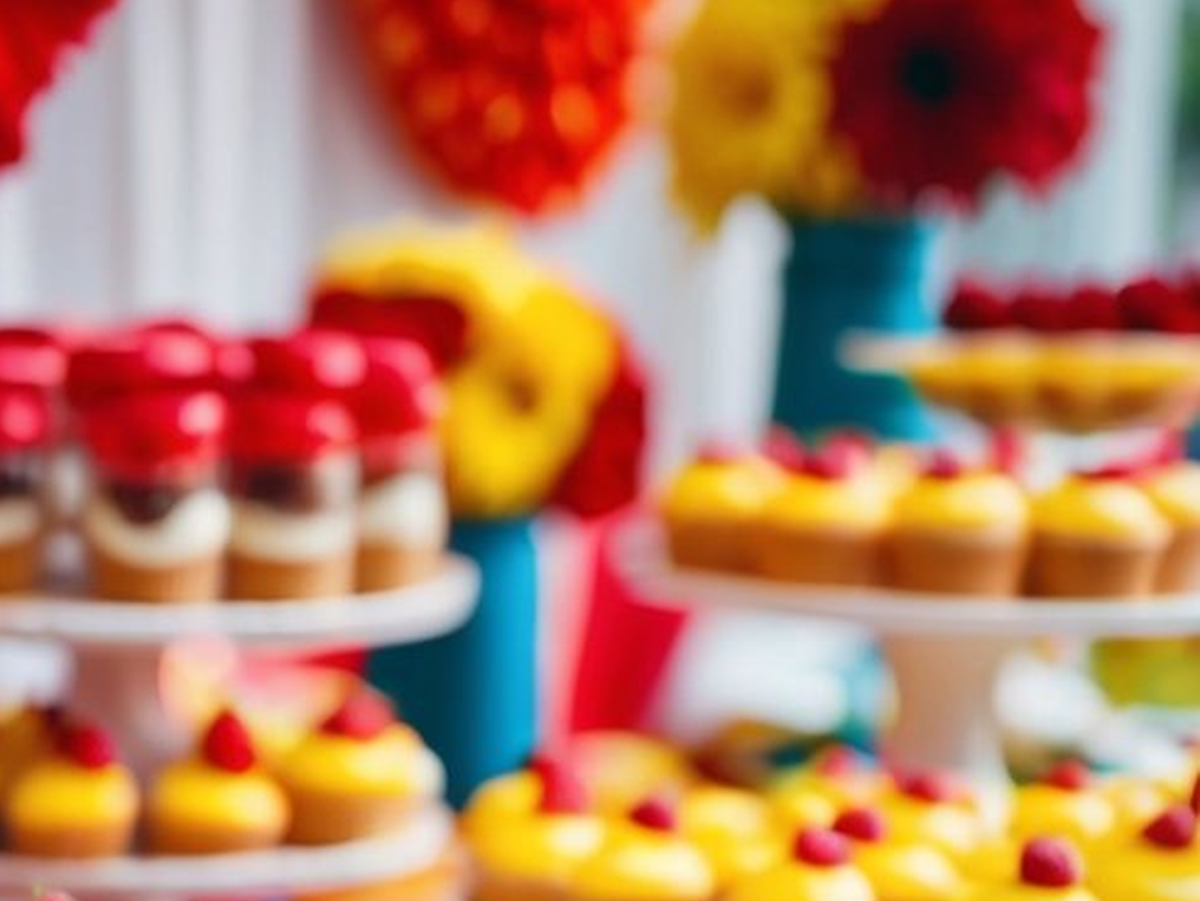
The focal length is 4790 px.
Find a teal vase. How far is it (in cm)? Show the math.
Pixel: (841, 307)
Opposite edges: (836, 427), (863, 221)
Size in the image = √((863 − 836)² + (427 − 221)²) = 208 px
Actual size ≈ 8.3 cm
Distance from the camera = focal length × actual size ÷ size in the image = 4790 × 8.3 ÷ 208 = 191.1 cm
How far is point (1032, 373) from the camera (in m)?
1.65
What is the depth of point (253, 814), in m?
1.43
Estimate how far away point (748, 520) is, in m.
1.50
